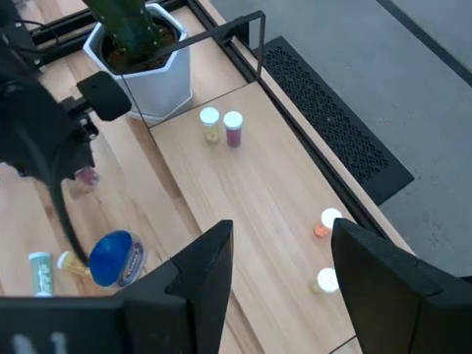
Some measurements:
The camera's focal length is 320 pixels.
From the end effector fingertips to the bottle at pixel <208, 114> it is 36 centimetres.
